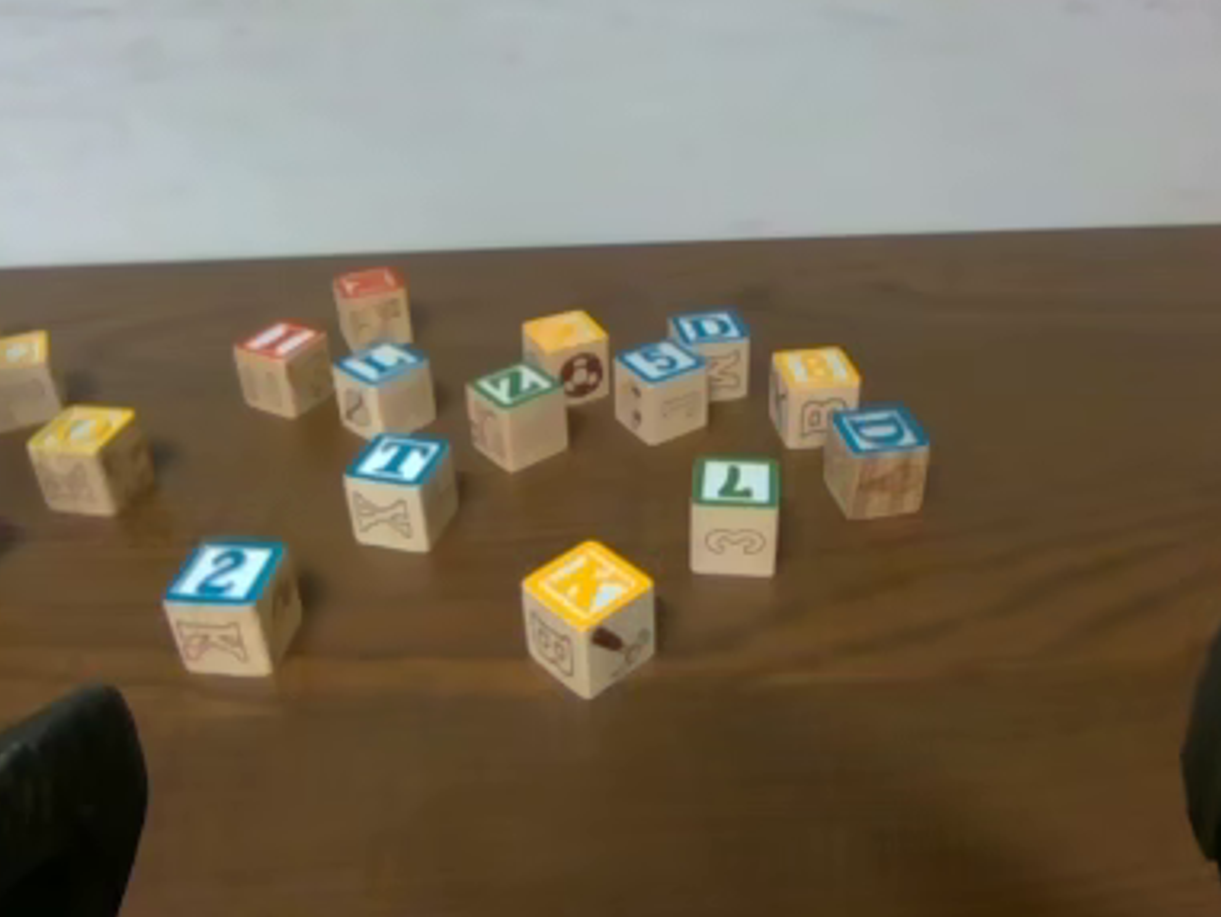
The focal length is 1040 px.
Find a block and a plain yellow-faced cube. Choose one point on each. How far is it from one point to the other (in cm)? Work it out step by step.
Block: at (584, 594), depth ≈ 31.3 cm
Plain yellow-faced cube: at (812, 386), depth ≈ 41.9 cm
Difference across the image ≈ 10.6 cm
Depth difference = 41.9 - 31.3 = 10.6 cm
Straight-line distance = sqrt(difference across the image^2 + depth difference^2) = sqrt(10.6^2 + 10.6^2) = 15.0 cm
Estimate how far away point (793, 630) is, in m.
0.345
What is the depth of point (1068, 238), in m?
0.626
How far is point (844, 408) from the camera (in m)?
0.420
